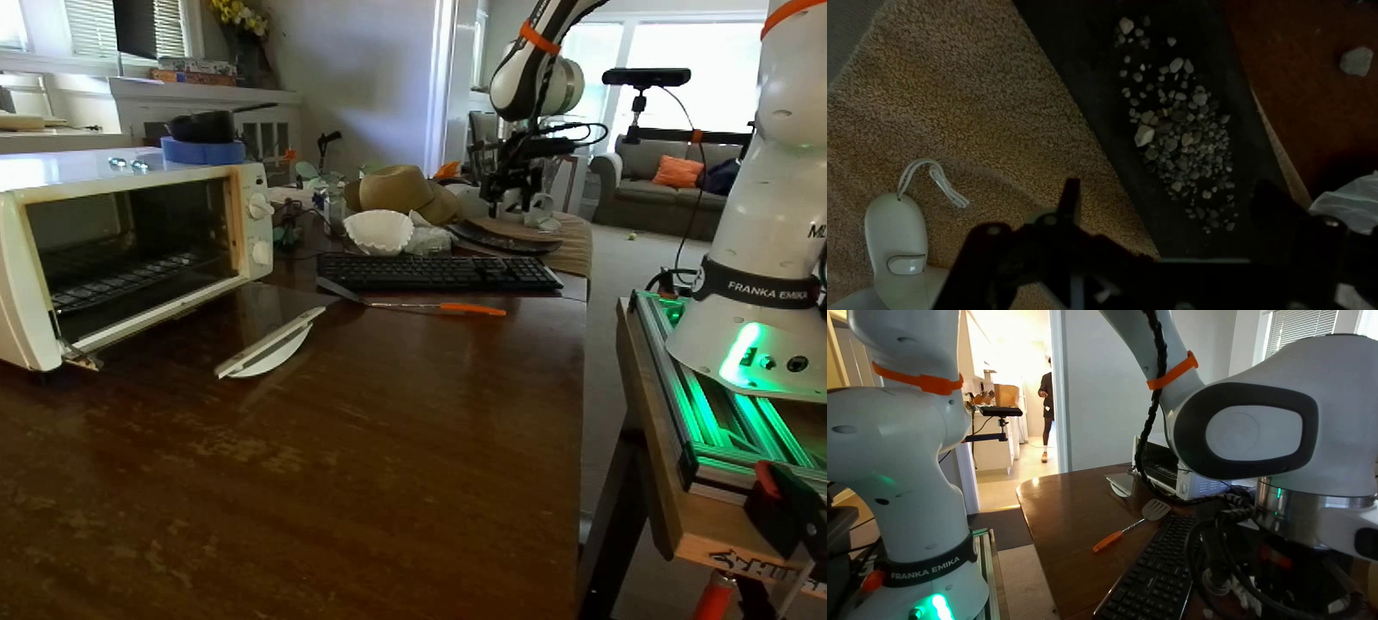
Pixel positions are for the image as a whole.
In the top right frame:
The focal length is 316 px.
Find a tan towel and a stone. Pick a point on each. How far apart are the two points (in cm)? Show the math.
Tan towel: pixel (977, 120), depth ≈ 23.4 cm
Stone: pixel (1357, 61), depth ≈ 19.6 cm
Offset across the image ≈ 25.2 cm
Depth offset = 23.4 - 19.6 = 3.8 cm
Straight-line distance = √(offset across the image² + depth offset²) = √(25.2² + 3.8²) = 25.5 cm
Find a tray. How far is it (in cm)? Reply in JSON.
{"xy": [1102, 103], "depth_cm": 20.9}
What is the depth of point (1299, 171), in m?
0.23
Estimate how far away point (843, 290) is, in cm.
32.4
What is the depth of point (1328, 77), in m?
0.20
